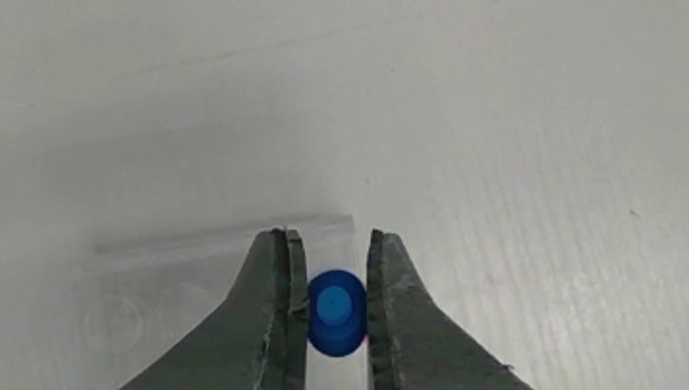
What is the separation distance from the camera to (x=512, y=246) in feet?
0.831

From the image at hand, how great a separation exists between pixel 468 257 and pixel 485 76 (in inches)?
2.20

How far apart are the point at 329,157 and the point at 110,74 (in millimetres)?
71

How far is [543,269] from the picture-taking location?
0.830 ft

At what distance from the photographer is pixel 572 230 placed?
0.254 metres

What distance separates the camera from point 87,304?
24.9 centimetres

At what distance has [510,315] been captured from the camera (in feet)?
0.826

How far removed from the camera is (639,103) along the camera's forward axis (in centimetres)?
25.8

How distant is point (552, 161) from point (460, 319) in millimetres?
56

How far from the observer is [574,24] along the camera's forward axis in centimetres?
26.0

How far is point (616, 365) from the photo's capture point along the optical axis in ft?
0.824

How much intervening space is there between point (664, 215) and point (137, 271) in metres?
0.160

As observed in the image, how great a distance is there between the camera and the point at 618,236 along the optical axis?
25.4cm

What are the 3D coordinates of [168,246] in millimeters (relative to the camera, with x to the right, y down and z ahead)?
(-52, 15, 251)

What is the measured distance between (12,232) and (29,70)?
4.9 centimetres

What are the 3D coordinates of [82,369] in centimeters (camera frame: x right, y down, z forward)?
(-7.6, 5.1, 24.7)

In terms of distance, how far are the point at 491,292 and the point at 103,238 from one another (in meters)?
0.117

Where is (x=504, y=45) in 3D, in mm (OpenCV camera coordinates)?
(50, -47, 258)
